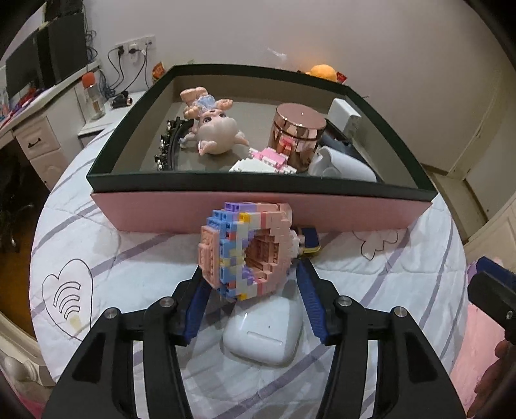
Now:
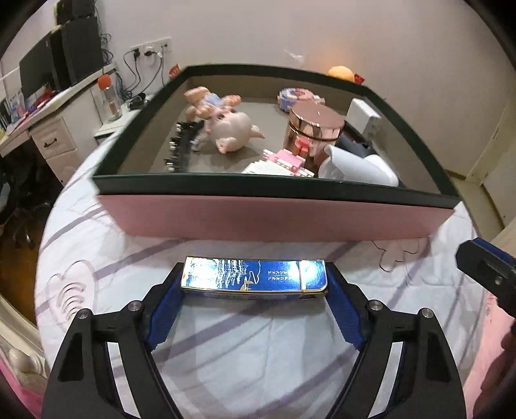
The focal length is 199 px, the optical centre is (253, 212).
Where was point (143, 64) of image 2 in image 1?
[127, 62]
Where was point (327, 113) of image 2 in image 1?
[310, 113]
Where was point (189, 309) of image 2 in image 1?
hidden
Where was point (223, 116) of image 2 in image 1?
[209, 119]
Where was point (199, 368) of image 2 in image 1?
[197, 356]
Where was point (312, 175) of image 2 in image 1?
[294, 171]
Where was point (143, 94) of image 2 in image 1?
[125, 92]
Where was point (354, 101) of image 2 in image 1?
[335, 100]
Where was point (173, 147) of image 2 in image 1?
[162, 144]
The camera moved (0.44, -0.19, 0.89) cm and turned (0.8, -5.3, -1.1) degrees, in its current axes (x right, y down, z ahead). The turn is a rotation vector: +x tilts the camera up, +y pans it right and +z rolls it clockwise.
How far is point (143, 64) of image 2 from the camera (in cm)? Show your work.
Same point in image 1: (127, 62)
Lens distortion: too large to triangulate
Estimated depth: about 74.9 cm
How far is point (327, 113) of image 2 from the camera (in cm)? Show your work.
Same point in image 1: (310, 113)
Lens distortion: too large to triangulate
Estimated depth: about 14.0 cm
